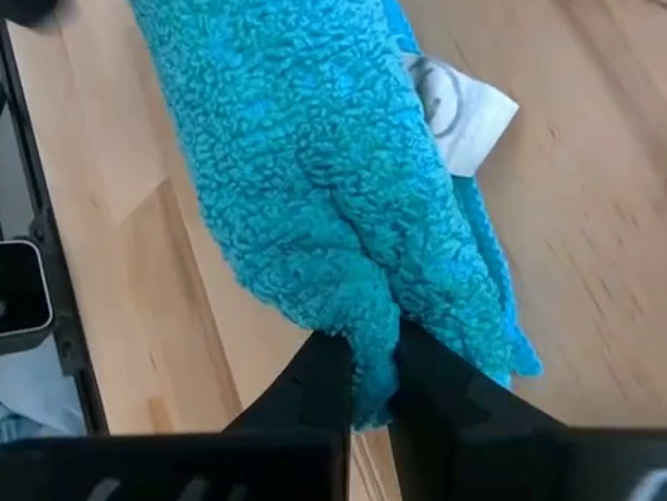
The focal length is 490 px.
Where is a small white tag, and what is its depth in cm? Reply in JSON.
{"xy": [471, 111], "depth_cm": 9.9}
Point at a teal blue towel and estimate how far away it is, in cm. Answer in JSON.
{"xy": [354, 236], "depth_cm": 9.9}
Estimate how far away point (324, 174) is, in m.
0.10
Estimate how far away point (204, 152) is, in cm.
10.3
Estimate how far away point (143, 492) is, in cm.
3.6
